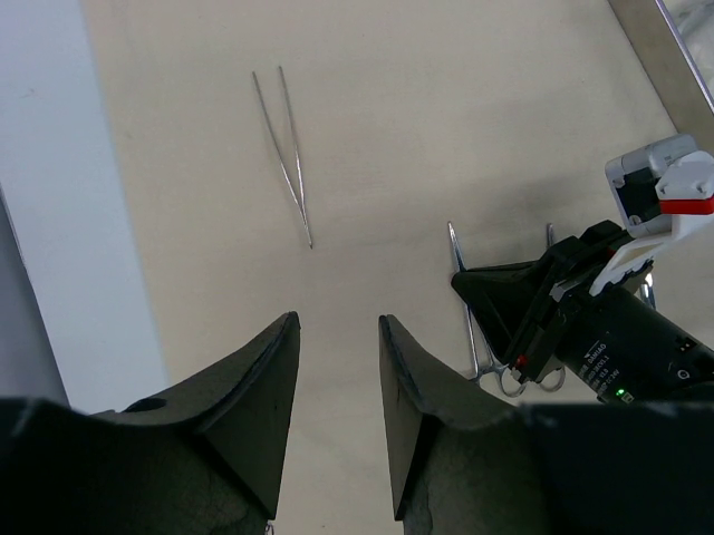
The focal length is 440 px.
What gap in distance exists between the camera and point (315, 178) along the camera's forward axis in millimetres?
339

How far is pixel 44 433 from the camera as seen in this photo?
33 mm

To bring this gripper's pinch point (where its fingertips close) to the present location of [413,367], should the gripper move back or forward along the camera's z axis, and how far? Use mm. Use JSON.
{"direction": "back", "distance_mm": 54}

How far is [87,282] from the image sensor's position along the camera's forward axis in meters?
0.337

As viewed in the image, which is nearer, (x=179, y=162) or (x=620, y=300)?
(x=620, y=300)

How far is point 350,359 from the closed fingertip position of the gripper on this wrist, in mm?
213

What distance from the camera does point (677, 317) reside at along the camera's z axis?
370mm

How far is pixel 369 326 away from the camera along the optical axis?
354 millimetres

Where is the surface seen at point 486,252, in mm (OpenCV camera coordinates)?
(107, -16, 354)

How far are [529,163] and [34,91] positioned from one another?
0.380m

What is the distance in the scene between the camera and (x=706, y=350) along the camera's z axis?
0.709ft

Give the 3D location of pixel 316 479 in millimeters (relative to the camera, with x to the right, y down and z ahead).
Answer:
(-32, 173, 365)

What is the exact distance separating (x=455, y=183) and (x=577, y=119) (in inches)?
4.34

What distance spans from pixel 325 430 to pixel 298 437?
0.023 m

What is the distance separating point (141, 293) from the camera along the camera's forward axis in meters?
0.341

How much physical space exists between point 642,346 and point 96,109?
1.277 ft

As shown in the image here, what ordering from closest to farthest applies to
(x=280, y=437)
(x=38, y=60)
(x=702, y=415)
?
1. (x=702, y=415)
2. (x=280, y=437)
3. (x=38, y=60)

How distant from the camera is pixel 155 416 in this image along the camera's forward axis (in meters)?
0.064

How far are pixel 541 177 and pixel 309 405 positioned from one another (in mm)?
262

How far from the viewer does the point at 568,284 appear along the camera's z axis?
234 mm

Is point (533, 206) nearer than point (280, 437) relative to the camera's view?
No

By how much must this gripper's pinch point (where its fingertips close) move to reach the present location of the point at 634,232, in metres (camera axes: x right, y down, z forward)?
(0.142, -0.037, 0.064)

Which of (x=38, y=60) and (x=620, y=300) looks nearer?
(x=620, y=300)

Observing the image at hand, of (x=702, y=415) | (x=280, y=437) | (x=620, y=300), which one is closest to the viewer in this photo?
(x=702, y=415)

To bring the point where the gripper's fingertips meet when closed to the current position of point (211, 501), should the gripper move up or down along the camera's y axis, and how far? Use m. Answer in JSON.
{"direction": "down", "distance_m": 0.016}

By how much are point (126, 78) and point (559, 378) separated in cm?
41.7

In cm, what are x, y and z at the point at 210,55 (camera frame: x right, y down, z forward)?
(-10.8, -16.2, 32.5)
